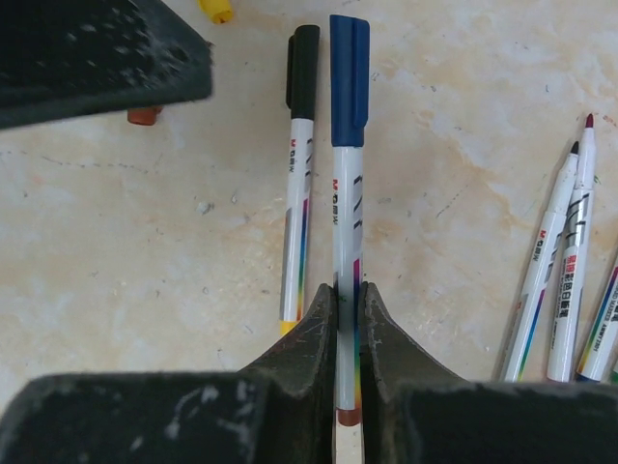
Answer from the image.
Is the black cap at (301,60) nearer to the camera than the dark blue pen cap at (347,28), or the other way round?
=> Pretty sure it's the dark blue pen cap.
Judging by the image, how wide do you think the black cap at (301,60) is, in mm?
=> Roughly 15 millimeters.
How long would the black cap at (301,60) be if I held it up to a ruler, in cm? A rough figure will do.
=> About 4 centimeters.
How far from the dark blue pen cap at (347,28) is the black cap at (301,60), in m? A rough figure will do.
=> Approximately 0.06 meters.
